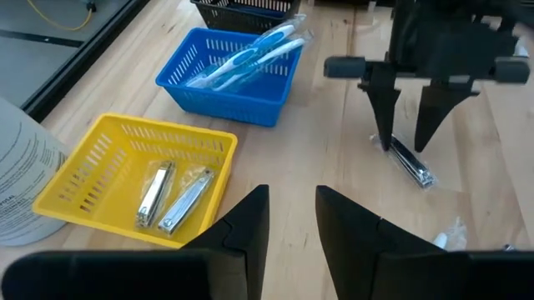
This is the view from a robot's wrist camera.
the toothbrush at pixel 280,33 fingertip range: 27 cm
